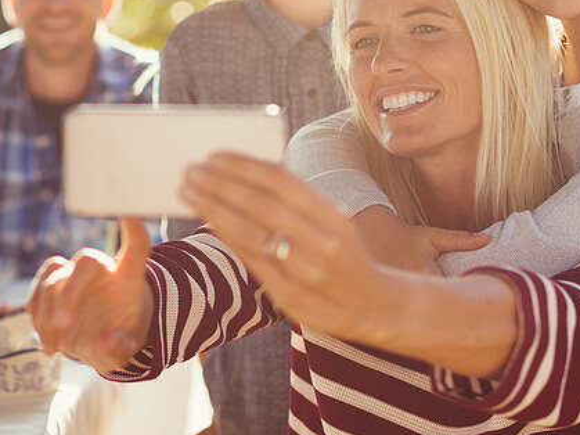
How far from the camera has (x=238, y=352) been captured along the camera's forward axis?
8.48 feet

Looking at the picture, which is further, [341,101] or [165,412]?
[165,412]

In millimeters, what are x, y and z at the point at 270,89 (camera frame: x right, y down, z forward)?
(-43, -276, 2573)

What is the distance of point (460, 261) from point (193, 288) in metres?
0.35

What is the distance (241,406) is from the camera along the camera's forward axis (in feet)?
8.46

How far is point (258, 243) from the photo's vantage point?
0.97 meters

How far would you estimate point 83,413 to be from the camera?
2.16m

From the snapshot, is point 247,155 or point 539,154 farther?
point 539,154

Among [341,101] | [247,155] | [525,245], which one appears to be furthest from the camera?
[341,101]

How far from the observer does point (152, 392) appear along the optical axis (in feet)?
10.1

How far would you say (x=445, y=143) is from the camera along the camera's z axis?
1.65 m

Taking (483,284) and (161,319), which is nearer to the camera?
(483,284)

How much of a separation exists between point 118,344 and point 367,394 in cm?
48

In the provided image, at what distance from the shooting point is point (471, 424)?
61.0 inches

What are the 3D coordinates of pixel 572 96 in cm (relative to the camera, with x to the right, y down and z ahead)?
(38, -17, 171)

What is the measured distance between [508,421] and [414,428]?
0.44 feet

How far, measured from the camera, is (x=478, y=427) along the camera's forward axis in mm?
1550

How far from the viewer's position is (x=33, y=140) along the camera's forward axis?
377cm

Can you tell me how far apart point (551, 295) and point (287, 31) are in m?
1.41

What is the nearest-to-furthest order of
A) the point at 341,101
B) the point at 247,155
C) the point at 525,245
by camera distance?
the point at 247,155 → the point at 525,245 → the point at 341,101

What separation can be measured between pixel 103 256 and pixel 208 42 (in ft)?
4.67

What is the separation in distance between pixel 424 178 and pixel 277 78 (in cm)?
89

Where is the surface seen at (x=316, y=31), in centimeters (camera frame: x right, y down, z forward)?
(5, -40, 258)
